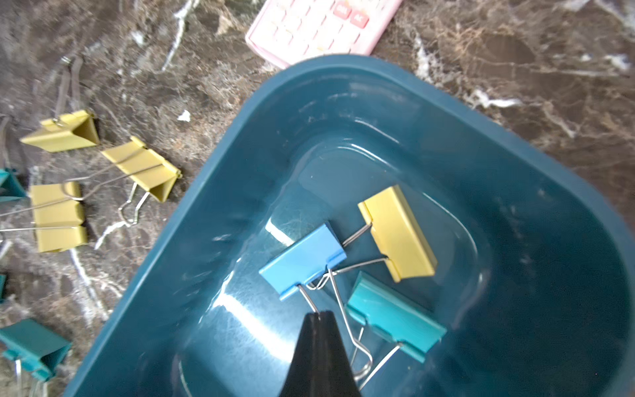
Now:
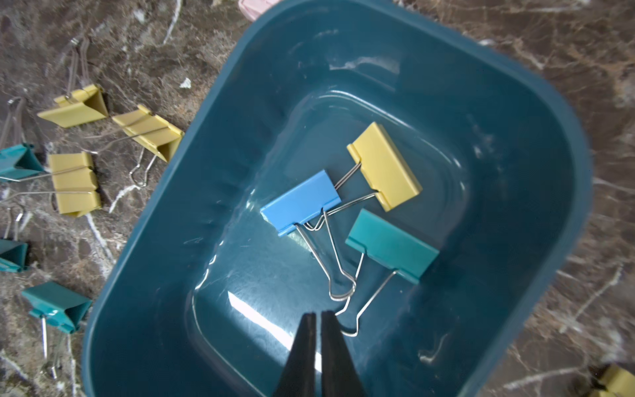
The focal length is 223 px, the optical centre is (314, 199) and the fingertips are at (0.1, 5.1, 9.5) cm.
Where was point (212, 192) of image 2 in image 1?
[209, 247]
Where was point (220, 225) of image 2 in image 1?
[215, 278]
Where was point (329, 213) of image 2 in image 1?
[334, 272]
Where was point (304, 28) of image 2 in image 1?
[319, 91]
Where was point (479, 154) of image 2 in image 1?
[504, 236]
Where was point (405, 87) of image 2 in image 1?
[426, 155]
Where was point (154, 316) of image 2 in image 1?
[141, 378]
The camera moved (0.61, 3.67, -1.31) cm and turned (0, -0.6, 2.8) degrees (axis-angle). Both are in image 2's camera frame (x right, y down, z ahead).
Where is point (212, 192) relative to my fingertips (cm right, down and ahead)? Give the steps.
Same point in image 1: (209, 247)
Lens distortion: small
Corrected for the turn = (209, 247) rotated by (0, 0.6, -2.8) degrees = (214, 252)
Parallax in y = 252 - 192 = 60 px
Pixels from centre = 252 - 199 = 53 px
Depth = (focal length × move down - pixels from centre × move ahead) / parallax = (223 × 3.67 - 53 × (-1.31)) / 60 = (818.41 - (-69.43)) / 60 = 887.84 / 60 = 14.8 cm
Right of the camera = (x - centre x) × depth / focal length = (212 - 314) × 14.8 / 223 = -6.8 cm
Down from the camera = (y - centre y) × depth / focal length = (192 - 199) × 14.8 / 223 = -0.5 cm
Offset = (right, down, depth) - fingertips = (-6.8, -0.5, 14.8) - (0.1, 5.1, 9.5) = (-6.9, -5.6, 5.3) cm
Would closing now pinch that exact spot? no
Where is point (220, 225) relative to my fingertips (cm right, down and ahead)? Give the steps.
Same point in image 1: (215, 278)
Lens distortion: small
Corrected for the turn = (215, 278) rotated by (0, 0.6, -2.8) degrees = (222, 282)
Parallax in y = 282 - 225 = 57 px
Pixels from centre = 282 - 199 = 83 px
Depth = (focal length × move down - pixels from centre × move ahead) / parallax = (223 × 3.67 - 83 × (-1.31)) / 57 = (818.41 - (-108.73)) / 57 = 927.14 / 57 = 16.3 cm
Right of the camera = (x - centre x) × depth / focal length = (220 - 314) × 16.3 / 223 = -6.9 cm
Down from the camera = (y - centre y) × depth / focal length = (225 - 199) × 16.3 / 223 = 1.9 cm
Offset = (right, down, depth) - fingertips = (-6.9, 1.9, 16.3) - (0.1, 5.1, 9.5) = (-7.0, -3.2, 6.8) cm
Would closing now pinch that exact spot? no
